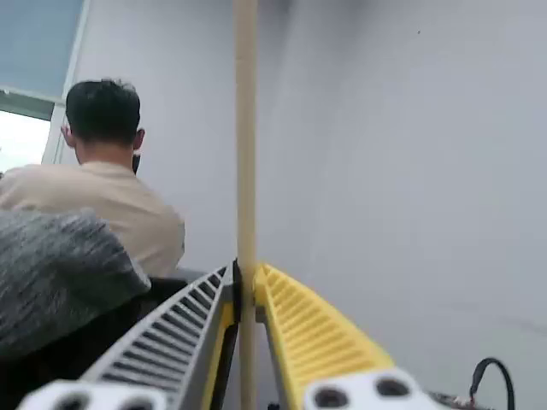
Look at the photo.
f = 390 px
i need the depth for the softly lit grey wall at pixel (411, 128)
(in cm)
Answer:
118.5
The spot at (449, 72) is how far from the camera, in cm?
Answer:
110.2
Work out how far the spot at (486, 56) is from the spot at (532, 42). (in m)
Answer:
0.121
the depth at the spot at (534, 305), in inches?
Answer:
29.6
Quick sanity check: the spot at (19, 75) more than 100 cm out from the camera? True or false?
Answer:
True
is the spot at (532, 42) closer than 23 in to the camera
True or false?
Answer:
False
